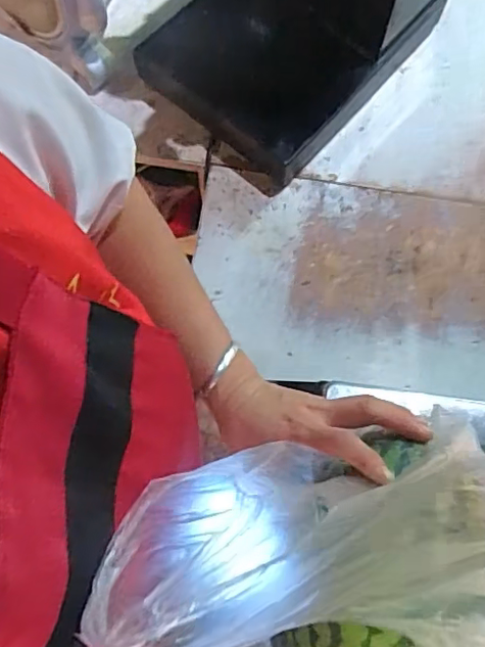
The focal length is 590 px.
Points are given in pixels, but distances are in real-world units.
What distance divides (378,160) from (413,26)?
17.6 centimetres

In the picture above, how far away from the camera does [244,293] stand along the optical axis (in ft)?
2.379

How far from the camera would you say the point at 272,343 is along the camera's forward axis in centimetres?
70.8

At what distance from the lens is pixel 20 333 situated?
0.262 m

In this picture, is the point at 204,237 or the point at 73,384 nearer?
the point at 73,384

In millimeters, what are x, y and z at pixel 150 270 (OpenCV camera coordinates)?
(-65, -41, 450)

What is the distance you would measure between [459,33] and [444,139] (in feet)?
0.588

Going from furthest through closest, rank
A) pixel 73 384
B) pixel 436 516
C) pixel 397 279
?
pixel 397 279 → pixel 436 516 → pixel 73 384

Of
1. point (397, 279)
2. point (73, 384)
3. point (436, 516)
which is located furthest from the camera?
point (397, 279)

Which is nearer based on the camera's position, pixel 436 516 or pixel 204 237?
pixel 436 516

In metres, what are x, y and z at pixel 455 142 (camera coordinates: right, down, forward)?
(0.294, -0.247, 0.774)

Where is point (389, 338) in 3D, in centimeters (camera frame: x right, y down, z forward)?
(18.3, 1.7, 70.7)

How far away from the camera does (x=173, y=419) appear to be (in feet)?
1.167

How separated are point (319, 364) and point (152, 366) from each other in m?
0.383

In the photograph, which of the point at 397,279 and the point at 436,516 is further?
the point at 397,279

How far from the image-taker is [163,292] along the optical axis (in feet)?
1.496

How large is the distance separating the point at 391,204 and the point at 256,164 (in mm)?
183

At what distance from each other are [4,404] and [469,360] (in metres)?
0.573

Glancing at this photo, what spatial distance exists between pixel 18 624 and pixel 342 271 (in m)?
0.563

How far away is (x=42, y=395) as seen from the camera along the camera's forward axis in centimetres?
27.2

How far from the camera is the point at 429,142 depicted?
77.7 cm

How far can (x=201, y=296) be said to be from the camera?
0.489 metres

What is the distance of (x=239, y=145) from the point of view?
2.385 feet
